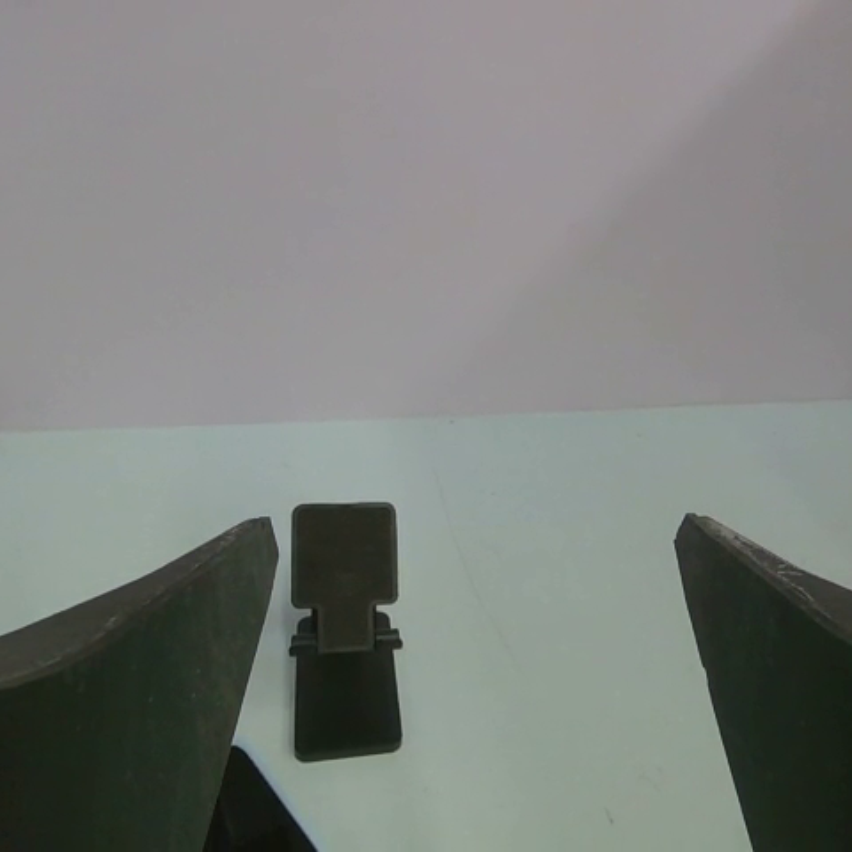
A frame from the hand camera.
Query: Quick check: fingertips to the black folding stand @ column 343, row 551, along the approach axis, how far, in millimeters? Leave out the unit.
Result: 145
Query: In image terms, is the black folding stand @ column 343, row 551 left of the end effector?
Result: Yes
